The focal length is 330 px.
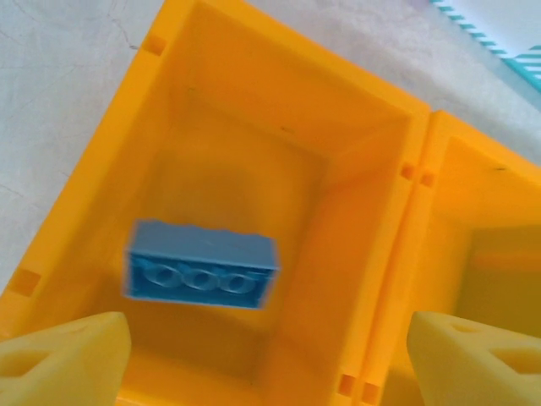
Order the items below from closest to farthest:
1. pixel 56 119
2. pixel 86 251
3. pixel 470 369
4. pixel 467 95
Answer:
pixel 470 369
pixel 86 251
pixel 56 119
pixel 467 95

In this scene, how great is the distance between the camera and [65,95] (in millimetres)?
181

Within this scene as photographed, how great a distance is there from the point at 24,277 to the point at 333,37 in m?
0.227

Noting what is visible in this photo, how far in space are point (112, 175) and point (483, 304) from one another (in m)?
0.225

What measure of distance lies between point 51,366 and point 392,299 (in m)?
0.112

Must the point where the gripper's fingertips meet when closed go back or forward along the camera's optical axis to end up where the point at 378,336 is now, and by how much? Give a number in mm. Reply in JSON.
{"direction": "forward", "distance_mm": 33}

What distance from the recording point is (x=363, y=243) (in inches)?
5.47

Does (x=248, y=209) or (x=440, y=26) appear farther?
(x=440, y=26)

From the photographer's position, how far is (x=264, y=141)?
0.666ft

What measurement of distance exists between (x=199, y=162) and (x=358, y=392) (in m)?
0.138

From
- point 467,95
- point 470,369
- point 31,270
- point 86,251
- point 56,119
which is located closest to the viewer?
point 470,369

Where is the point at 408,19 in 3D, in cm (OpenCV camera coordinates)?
(11.0, -14.2, 25.3)

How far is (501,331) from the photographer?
75mm

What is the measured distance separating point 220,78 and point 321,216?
0.094 meters

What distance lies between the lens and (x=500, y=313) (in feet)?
0.645

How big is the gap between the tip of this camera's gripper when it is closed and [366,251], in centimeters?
6.0

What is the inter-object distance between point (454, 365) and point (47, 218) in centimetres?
11.7

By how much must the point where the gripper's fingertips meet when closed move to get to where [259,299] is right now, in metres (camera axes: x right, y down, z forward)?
(-0.004, 0.010, 0.065)

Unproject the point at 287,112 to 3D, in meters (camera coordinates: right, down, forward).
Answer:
(0.012, -0.048, 0.174)

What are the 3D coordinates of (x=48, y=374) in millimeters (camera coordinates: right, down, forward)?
(-40, 31, 61)

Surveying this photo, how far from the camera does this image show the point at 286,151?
0.206 meters

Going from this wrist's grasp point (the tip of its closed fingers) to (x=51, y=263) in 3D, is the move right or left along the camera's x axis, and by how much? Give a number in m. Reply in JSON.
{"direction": "left", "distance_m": 0.067}

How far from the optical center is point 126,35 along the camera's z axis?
193 millimetres

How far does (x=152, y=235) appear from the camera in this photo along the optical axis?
151 millimetres

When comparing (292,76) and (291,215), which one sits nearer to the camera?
(292,76)

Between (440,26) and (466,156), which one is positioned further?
(440,26)

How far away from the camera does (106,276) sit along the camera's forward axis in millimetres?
170
